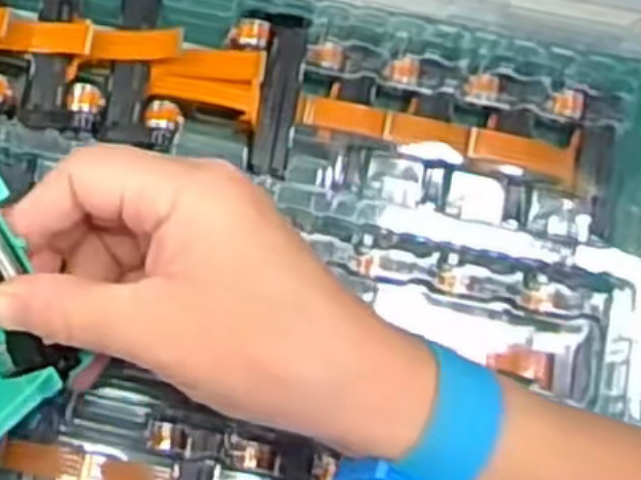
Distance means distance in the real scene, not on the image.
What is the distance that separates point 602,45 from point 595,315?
10.8cm

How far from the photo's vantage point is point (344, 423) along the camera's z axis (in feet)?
0.939

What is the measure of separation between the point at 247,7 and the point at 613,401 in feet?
0.678

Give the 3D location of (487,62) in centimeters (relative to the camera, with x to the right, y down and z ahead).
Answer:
(6.4, -7.2, 43.8)

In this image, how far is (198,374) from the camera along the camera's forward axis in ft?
0.929

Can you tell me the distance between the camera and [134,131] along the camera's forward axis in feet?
1.282

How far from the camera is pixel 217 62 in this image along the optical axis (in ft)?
1.327

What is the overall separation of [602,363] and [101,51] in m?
0.227

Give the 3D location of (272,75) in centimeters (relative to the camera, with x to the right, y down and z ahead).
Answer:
(-2.1, -6.5, 40.6)

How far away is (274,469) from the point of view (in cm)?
39.2

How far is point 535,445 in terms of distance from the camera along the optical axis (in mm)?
326

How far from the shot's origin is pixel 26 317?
0.956ft

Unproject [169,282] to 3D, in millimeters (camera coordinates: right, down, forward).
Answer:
(-43, 12, 284)

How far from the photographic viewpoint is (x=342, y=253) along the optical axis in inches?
16.40

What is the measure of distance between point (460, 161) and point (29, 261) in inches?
7.81

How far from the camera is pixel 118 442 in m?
0.383
